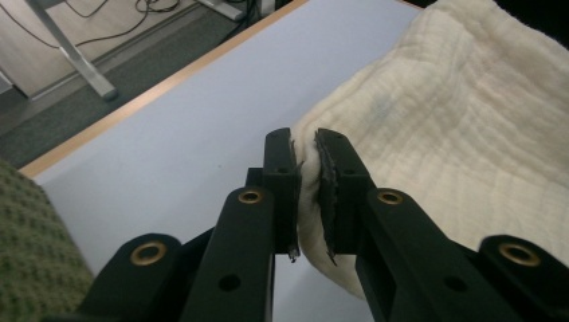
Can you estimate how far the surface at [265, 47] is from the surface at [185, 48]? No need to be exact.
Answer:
49 in
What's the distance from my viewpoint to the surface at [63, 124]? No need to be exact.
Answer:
48 in
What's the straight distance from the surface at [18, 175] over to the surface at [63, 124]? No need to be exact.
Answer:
47 in
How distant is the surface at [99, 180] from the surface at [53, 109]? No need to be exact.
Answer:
52 in
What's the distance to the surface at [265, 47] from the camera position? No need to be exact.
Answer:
15 in
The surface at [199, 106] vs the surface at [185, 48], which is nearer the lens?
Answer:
The surface at [199, 106]
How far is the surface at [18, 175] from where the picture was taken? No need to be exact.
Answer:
10 in
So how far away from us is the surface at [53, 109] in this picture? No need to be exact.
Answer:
50 in
